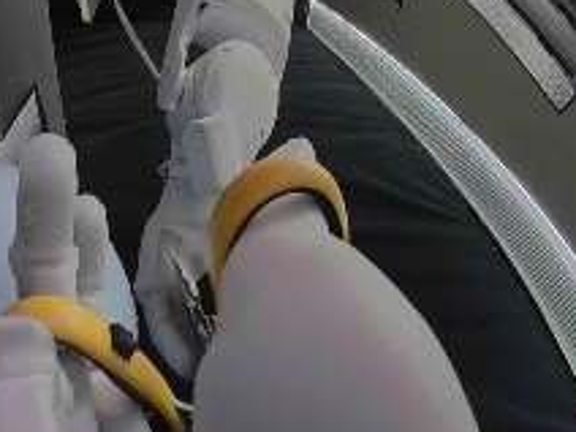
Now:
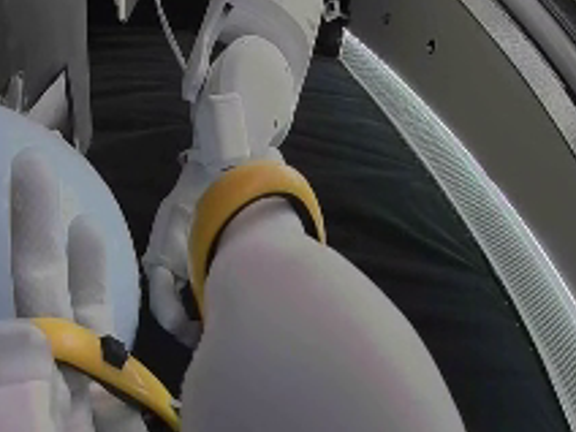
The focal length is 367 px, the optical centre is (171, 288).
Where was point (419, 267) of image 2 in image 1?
[406, 226]
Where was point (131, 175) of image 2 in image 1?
[113, 177]
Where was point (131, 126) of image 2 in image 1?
[106, 126]
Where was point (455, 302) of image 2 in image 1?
[444, 256]
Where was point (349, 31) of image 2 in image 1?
out of view
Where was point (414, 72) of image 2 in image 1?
[383, 31]
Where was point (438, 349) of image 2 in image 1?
[432, 304]
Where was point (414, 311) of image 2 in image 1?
[405, 270]
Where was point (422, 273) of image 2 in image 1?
[409, 231]
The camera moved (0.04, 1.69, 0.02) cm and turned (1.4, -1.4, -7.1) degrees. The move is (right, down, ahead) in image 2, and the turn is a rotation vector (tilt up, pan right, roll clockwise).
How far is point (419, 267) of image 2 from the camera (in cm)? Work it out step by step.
Same point in image 1: (406, 226)
Lens distortion: too large to triangulate
Depth by eye ≈ 124.1 cm
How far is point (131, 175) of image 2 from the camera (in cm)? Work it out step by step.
Same point in image 1: (113, 177)
Lens distortion: too large to triangulate
Depth by eye ≈ 132.1 cm
